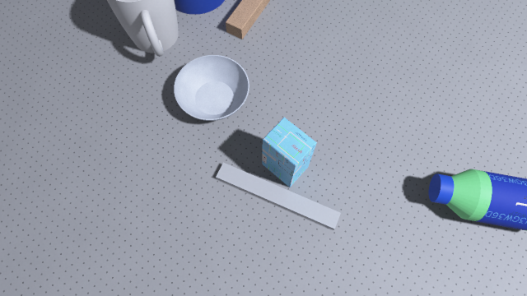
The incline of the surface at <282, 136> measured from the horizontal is 0°.
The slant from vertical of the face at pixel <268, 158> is 0°.
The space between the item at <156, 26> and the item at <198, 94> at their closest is 2.9 cm.
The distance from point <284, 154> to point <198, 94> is 16.2 cm.
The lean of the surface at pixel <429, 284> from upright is 90°.
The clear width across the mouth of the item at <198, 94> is 8.4 cm.
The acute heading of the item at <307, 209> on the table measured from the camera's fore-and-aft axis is 67°.
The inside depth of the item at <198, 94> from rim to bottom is 2.7 cm.
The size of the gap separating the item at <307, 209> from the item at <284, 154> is 0.6 cm.
